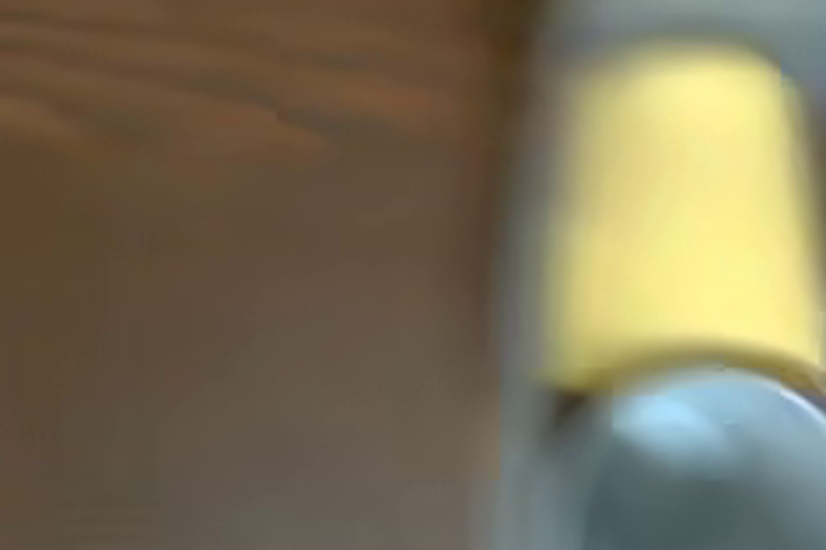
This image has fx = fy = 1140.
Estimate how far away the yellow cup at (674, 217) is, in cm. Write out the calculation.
Physical size ≈ 6.7 cm
Edges: (554, 217), (817, 217)
Size in pixels = 817 − 554 = 263 px
Depth = focal length × physical size / size in pixels = 1140 × 6.7 / 263 = 29.0 cm
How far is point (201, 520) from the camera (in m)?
0.371
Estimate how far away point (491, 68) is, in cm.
35.4
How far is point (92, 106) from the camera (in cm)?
36.1
